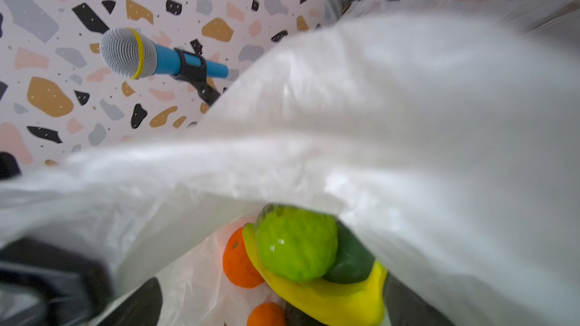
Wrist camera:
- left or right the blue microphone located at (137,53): Left
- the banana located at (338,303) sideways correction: 5.4 centimeters to the right
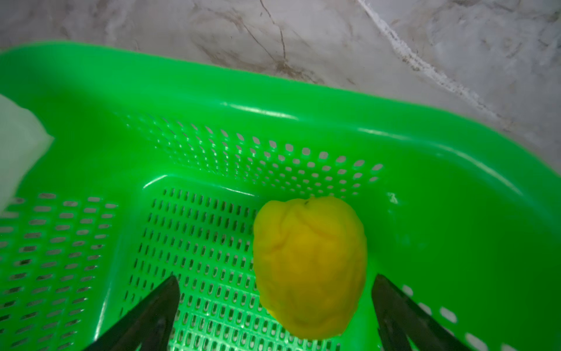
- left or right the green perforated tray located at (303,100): Right
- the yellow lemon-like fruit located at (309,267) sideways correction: 1.6 centimeters to the right
